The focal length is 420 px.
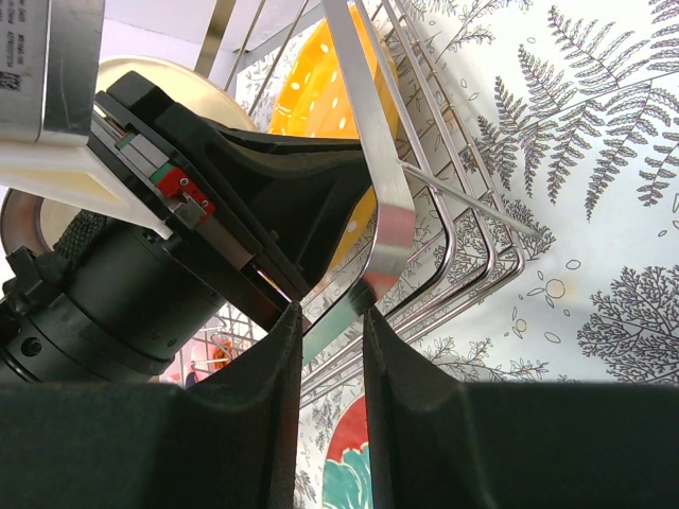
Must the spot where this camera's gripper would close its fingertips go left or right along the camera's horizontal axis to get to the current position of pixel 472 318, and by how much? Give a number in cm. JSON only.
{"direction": "right", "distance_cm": 7.5}

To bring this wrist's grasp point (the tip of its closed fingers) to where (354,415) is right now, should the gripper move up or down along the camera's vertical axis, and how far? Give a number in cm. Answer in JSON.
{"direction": "down", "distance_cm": 8.5}

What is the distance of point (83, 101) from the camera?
0.283 ft

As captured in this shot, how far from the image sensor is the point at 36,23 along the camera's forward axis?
0.077 meters

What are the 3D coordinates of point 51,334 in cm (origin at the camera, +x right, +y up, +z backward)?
(-8.9, -2.3, -12.8)

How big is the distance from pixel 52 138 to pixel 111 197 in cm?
1.7

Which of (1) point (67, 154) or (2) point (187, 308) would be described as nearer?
(1) point (67, 154)

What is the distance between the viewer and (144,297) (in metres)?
0.135

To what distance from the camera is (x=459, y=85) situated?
241 millimetres

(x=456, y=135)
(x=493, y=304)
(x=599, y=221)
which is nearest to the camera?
(x=599, y=221)

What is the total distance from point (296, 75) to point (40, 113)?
0.939 feet

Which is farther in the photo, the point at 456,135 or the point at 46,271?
the point at 456,135

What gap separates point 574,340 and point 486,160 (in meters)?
0.102

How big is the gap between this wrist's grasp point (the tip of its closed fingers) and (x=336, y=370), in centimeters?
19.6

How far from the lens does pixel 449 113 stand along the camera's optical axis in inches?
9.75

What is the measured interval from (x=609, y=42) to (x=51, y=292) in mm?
231

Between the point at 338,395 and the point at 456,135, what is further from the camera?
the point at 338,395

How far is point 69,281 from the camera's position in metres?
0.132

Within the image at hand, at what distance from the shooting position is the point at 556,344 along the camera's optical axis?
18.9cm

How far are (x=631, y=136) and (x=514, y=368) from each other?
116 mm

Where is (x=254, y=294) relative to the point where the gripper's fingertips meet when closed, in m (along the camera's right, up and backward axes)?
(-0.030, 0.006, -0.003)

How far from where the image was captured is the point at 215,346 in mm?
558

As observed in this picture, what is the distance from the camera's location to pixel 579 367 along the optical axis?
0.591 feet

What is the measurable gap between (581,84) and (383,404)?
0.173m

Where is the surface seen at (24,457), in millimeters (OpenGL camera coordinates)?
(-24, -15, -31)

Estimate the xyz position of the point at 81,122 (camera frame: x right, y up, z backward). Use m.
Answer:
(-0.055, 0.029, -0.088)

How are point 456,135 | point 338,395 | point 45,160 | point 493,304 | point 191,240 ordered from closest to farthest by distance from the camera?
point 45,160 < point 191,240 < point 493,304 < point 456,135 < point 338,395
